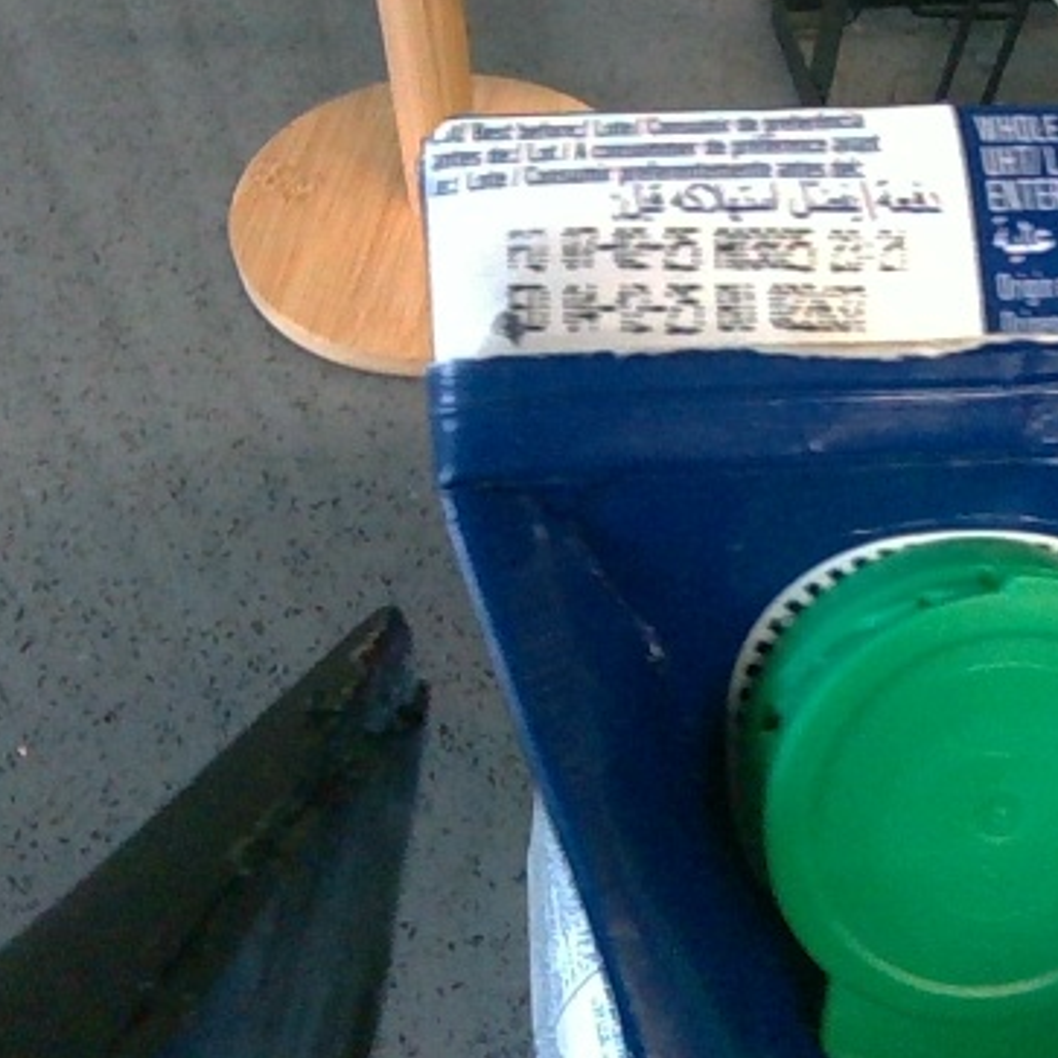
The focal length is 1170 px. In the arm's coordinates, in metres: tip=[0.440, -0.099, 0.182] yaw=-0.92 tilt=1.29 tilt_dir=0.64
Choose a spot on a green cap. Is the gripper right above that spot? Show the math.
Green cap: pixel (972, 782)
Spot straight below the gripper: (780, 624)
Offset right in the picture: about 0.008 m
Offset up in the picture: about -0.025 m
Picture right, in the arm's axes = (cos(yaw), sin(yaw)) = (cos(-0.92), sin(-0.92)) = (0.606, -0.796)
Picture up, in the arm's axes = (-sin(yaw), cos(yaw)) = (0.796, 0.606)
Move = offset right * picture right + offset up * picture up = 0.008 * (0.606, -0.796) + (-0.025) * (0.796, 0.606) = (-0.015, -0.022) m
Goal = tip + move = (0.440, -0.099) + (-0.015, -0.022) = (0.425, -0.121) m
Distance to move = sqrt((-0.015)^2 + (-0.022)^2) = 0.027 m
Lined up (within 0.02 m)? 0.027 >= 0.02, so no
